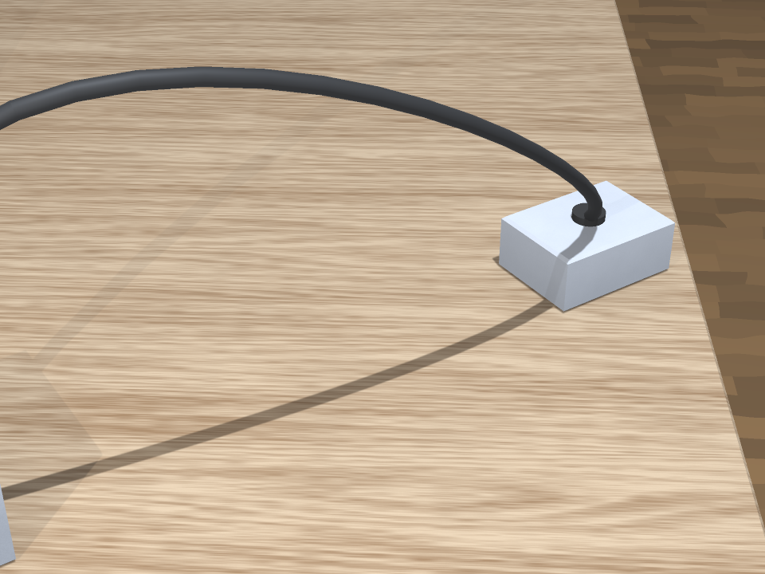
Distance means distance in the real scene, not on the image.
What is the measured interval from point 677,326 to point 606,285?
0.051m

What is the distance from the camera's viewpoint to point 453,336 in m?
0.793

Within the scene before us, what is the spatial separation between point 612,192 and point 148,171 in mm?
335

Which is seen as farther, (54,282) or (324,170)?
(324,170)

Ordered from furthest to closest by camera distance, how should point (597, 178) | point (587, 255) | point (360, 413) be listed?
point (597, 178), point (587, 255), point (360, 413)

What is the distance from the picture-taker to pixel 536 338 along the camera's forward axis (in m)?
0.792

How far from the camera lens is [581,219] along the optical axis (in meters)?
0.825

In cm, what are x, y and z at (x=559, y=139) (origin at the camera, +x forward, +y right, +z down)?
(100.6, 13.3, -11.2)

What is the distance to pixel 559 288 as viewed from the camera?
80.8 centimetres

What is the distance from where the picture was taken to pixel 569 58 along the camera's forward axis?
1129 mm

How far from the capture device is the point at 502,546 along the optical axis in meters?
0.648

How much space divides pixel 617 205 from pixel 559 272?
75 millimetres

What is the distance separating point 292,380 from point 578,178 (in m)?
0.196

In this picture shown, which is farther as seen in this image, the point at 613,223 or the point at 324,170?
the point at 324,170

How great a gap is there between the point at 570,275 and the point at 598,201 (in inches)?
1.96

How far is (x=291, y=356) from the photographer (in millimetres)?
777

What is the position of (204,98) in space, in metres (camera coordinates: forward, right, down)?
(1.064, -0.142, -0.150)

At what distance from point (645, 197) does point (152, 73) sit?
1.601ft

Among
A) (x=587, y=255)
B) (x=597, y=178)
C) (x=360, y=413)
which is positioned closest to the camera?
(x=360, y=413)

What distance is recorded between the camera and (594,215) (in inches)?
31.77

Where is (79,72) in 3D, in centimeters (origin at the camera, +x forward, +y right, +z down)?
(110.5, -25.1, -17.7)

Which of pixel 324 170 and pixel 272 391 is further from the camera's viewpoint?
pixel 324 170

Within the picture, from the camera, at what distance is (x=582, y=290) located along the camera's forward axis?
813mm
